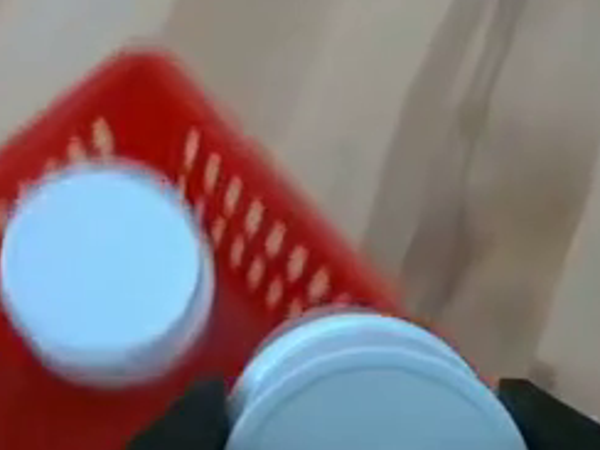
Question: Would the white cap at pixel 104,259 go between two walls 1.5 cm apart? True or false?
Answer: False.

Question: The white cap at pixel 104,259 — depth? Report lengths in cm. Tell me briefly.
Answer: About 14.2 cm from the camera.

